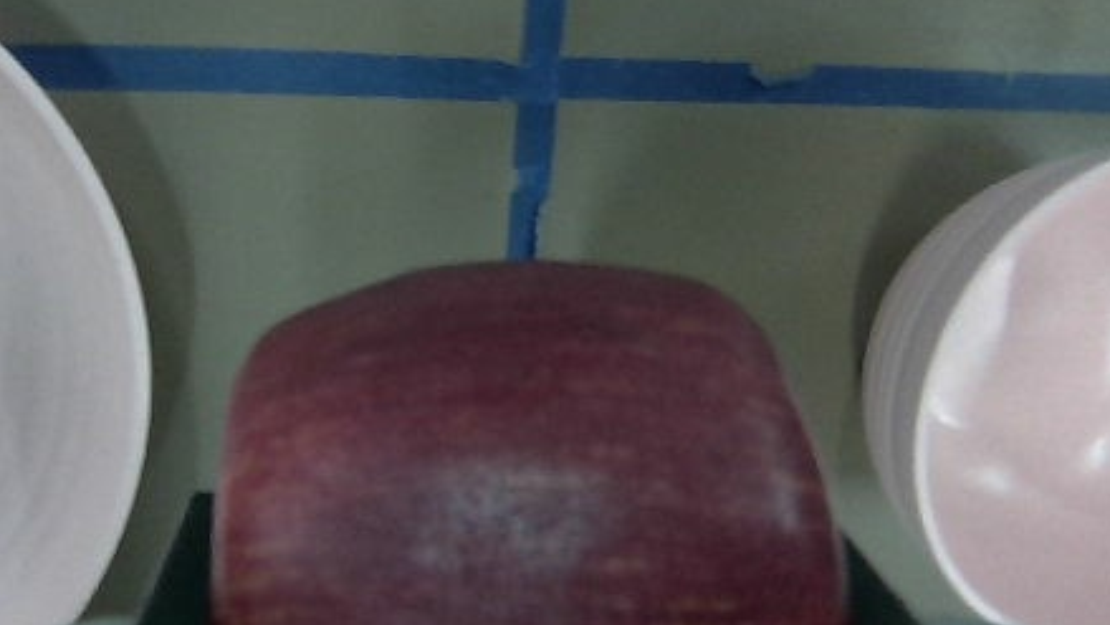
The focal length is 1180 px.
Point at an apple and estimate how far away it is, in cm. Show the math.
Pixel: (529, 585)
Endpoints: (213, 570), (843, 570)
Apparent size = 843 - 213 = 630 px
True size ≈ 6.6 cm
Distance = focal length * true size / apparent size = 1180 * 6.6 / 630 = 12.4 cm
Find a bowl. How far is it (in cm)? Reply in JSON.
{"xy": [1035, 365], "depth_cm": 31.5}
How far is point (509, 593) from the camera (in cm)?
11.7
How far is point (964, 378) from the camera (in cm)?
31.0
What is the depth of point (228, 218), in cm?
26.9
